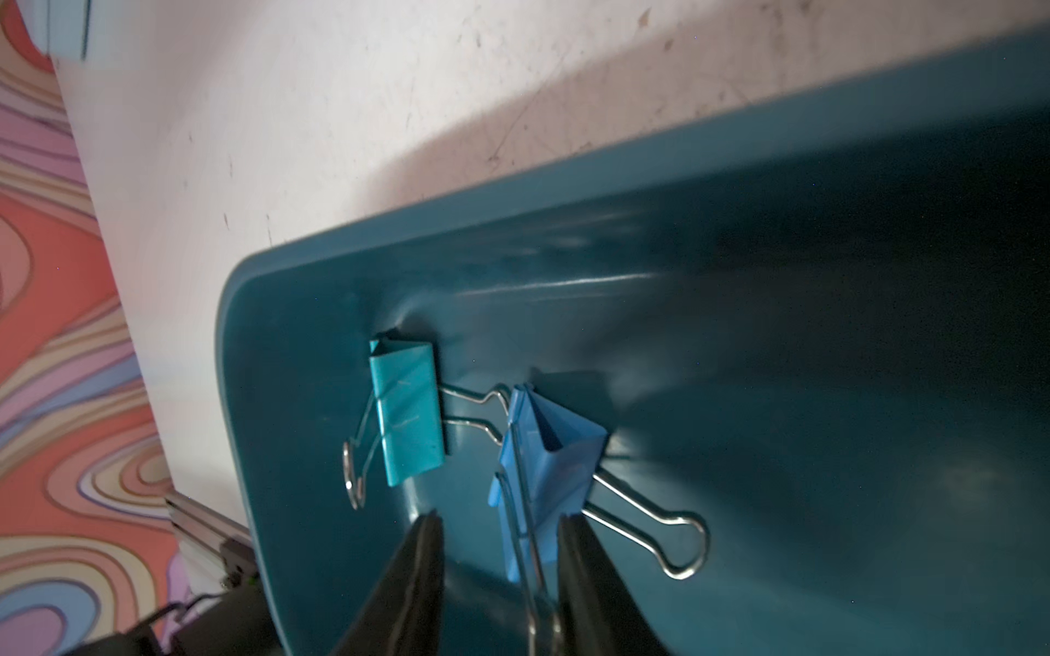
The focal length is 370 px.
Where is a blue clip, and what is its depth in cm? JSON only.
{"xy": [402, 361], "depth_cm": 15.0}
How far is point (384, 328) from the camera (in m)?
0.17
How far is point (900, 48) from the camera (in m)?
0.07
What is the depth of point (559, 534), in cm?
9.5
